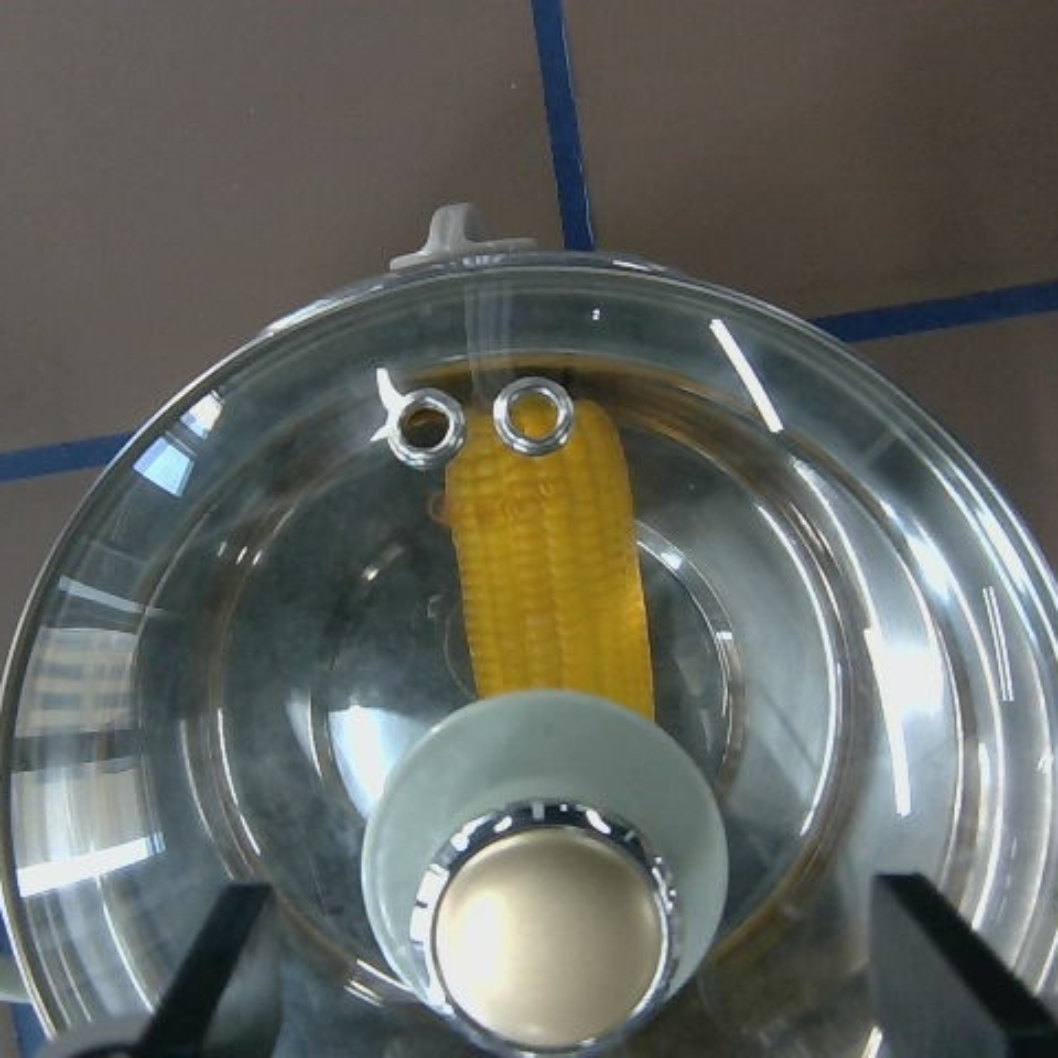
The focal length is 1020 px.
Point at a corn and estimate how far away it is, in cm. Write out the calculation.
Pixel: (541, 523)
Edge pixels: (461, 578), (636, 556)
Apparent size = sqrt((636 - 461)^2 + (578 - 556)^2) = 176 px
Real size: about 4.6 cm
Depth = focal length * real size / apparent size = 1020 * 4.6 / 176 = 26.7 cm
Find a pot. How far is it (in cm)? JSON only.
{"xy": [287, 589], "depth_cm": 27.3}
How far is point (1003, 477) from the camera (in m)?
0.348
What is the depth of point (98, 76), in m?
0.341
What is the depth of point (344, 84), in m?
0.340
